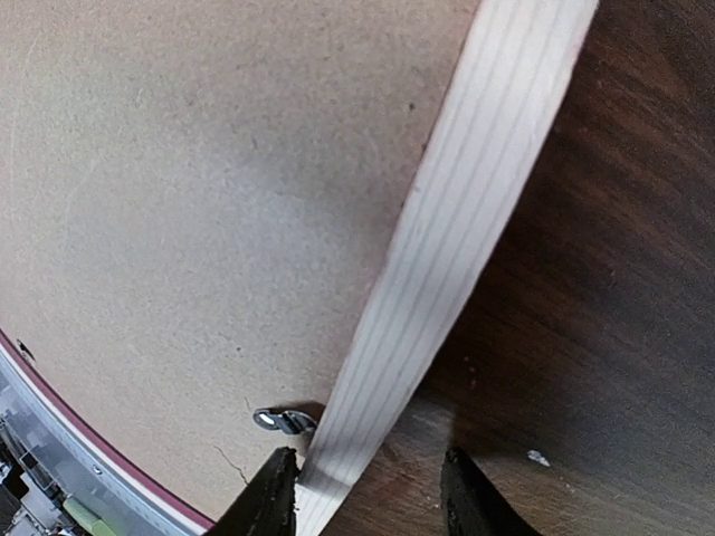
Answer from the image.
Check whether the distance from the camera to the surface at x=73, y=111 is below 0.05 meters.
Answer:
no
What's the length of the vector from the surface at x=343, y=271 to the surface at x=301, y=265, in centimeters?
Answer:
0.9 centimeters
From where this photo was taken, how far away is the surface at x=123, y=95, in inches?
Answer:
2.9 inches
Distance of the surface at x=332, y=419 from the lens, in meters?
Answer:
0.082 meters
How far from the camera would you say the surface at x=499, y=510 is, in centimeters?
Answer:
6.0 centimeters
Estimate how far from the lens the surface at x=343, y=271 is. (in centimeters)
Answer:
7.4 centimeters
